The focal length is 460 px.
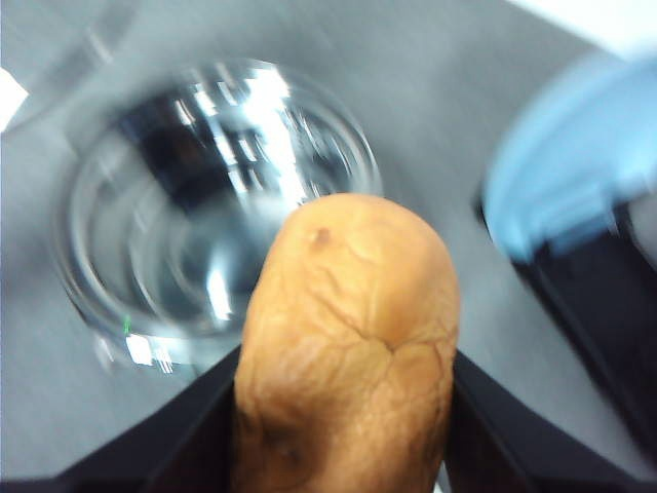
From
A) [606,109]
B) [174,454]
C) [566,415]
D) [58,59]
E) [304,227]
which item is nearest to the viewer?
[174,454]

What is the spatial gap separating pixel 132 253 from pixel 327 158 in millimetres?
194

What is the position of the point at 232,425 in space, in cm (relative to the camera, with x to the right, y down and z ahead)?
(-1.9, 3.3, 8.6)

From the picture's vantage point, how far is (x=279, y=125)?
1.347ft

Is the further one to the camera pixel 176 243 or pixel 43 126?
pixel 43 126

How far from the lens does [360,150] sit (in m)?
0.36

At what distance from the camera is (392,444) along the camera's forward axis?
0.258 ft

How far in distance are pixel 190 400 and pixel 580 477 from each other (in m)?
0.06

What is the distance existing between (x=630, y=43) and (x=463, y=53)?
7.98 inches

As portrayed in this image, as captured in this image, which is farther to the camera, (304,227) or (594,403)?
(594,403)

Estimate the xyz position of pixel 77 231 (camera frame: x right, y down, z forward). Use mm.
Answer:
(-193, -10, 347)

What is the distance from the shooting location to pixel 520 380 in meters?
0.42

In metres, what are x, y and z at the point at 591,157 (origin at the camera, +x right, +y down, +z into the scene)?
(0.225, -0.078, 0.414)

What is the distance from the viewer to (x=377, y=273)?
0.290 ft

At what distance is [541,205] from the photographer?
1.396 feet

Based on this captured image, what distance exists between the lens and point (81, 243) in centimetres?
34.5

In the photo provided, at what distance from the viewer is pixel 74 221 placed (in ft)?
1.14

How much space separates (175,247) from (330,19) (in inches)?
14.14

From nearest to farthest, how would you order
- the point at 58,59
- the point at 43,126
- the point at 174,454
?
1. the point at 174,454
2. the point at 43,126
3. the point at 58,59

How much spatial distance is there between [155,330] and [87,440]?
177 millimetres

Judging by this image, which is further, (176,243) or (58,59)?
(58,59)

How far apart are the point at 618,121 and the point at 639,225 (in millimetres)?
135

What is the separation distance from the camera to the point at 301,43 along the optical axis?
1.897 ft
